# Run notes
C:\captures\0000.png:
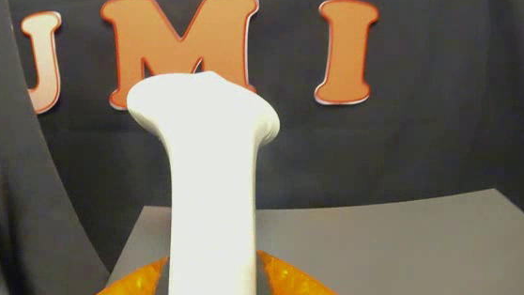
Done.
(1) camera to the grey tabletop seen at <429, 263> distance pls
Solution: about 295 millimetres
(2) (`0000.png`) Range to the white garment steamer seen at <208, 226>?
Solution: about 120 millimetres
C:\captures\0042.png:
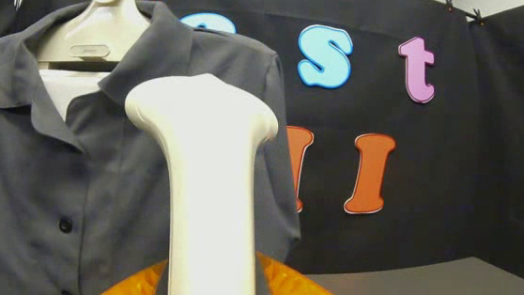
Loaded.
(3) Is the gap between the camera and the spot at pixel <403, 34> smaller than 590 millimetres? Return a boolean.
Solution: false
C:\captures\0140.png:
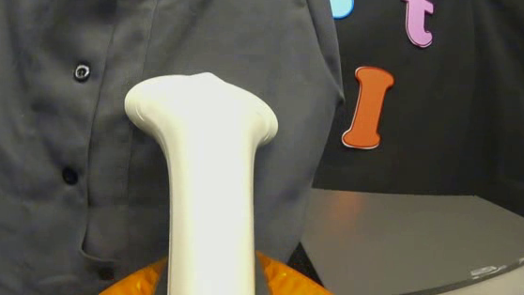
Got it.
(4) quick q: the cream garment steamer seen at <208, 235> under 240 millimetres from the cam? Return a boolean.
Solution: true
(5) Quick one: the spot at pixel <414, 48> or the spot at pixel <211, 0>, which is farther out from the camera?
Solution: the spot at pixel <414, 48>
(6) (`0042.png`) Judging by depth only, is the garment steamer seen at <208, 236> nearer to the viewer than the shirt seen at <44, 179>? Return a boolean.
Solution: true
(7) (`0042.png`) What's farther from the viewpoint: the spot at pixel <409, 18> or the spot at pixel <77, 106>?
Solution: the spot at pixel <409, 18>
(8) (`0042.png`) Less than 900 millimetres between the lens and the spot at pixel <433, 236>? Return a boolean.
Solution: false
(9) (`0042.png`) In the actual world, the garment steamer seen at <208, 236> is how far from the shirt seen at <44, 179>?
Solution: about 248 millimetres
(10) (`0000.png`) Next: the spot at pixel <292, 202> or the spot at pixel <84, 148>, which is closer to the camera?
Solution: the spot at pixel <84, 148>
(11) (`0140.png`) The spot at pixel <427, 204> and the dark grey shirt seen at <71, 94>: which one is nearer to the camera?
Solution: the dark grey shirt seen at <71, 94>
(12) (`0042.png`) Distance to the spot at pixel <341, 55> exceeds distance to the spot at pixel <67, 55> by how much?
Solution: about 770 millimetres
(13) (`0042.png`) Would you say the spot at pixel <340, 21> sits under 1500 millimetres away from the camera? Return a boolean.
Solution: true
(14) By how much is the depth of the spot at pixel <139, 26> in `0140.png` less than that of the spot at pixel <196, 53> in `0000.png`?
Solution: 517 millimetres
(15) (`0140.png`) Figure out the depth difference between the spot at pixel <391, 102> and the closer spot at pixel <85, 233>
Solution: about 869 millimetres
